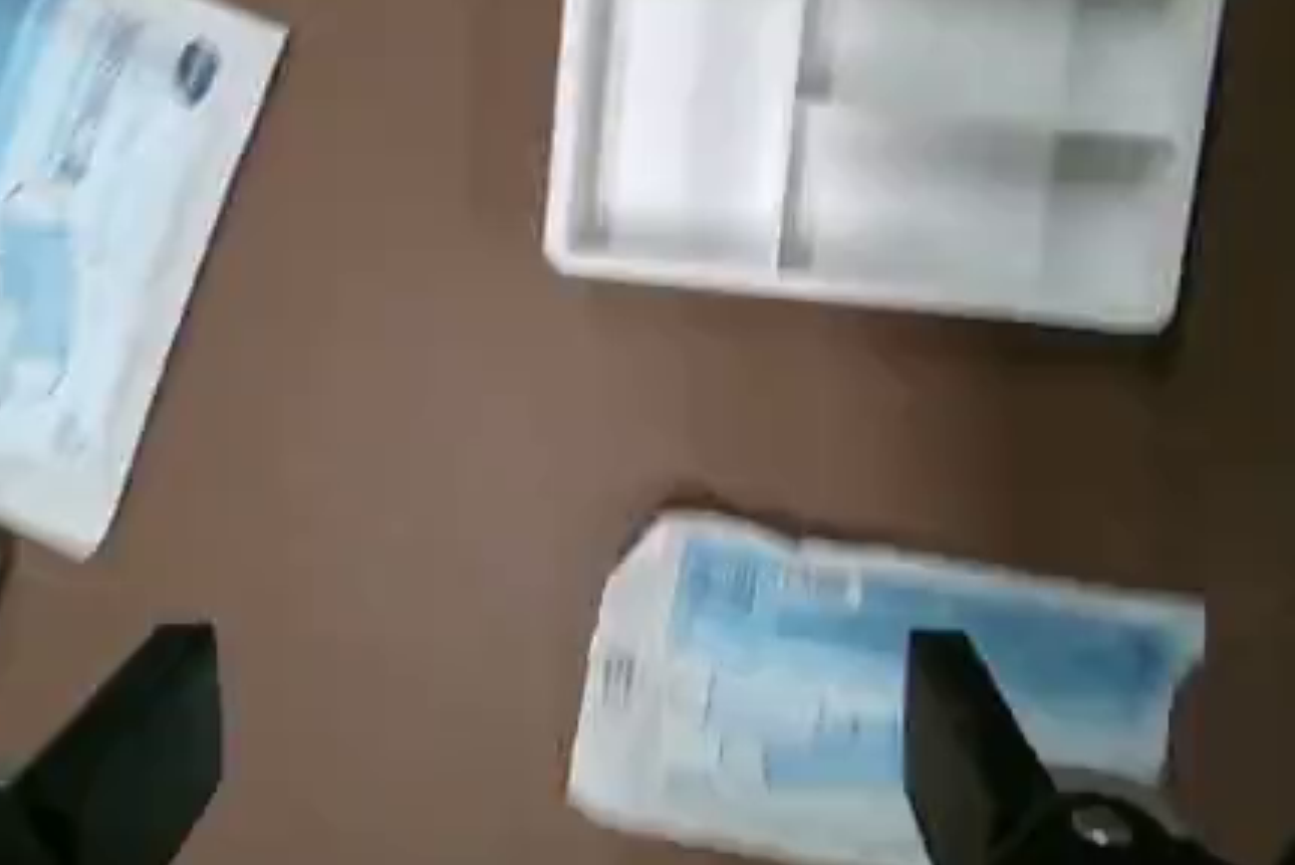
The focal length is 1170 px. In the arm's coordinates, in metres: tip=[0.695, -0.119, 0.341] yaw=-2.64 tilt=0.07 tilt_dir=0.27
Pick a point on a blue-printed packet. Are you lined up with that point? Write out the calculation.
Blue-printed packet: at (73, 113)
Spot straight below the gripper: (683, 304)
Error right in the image ≈ -0.250 m
Error up in the image ≈ 0.079 m
Image right, in the arm's axes = (cos(yaw), sin(yaw)) = (cos(-2.64), sin(-2.64)) = (-0.877, -0.481)
Image up, in the arm's axes = (-sin(yaw), cos(yaw)) = (0.481, -0.877)
Move = error right × image right + error up × image up = -0.250 × (-0.877, -0.481) + 0.079 × (0.481, -0.877) = (0.257, 0.051) m
New position = tip + move = (0.695, -0.119) + (0.257, 0.051) = (0.952, -0.068) m
Length of the move = √(0.257² + 0.051²) = 0.262 m
Lined up (within 0.02 m)? 0.262 ≥ 0.02, so no
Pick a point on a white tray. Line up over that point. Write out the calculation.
White tray: at (829, 100)
Spot straight below the gripper: (683, 304)
Error right in the image ≈ 0.057 m
Error up in the image ≈ 0.082 m
Image right, in the arm's axes = (cos(yaw), sin(yaw)) = (cos(-2.64), sin(-2.64)) = (-0.877, -0.481)
Image up, in the arm's axes = (-sin(yaw), cos(yaw)) = (0.481, -0.877)
Move = error right × image right + error up × image up = 0.057 × (-0.877, -0.481) + 0.082 × (0.481, -0.877) = (-0.011, -0.099) m
New position = tip + move = (0.695, -0.119) + (-0.011, -0.099) = (0.684, -0.218) m
Length of the move = √((-0.011)² + (-0.099)²) = 0.100 m
Lined up to begin with (within 0.02 m)? 0.100 ≥ 0.02, so no
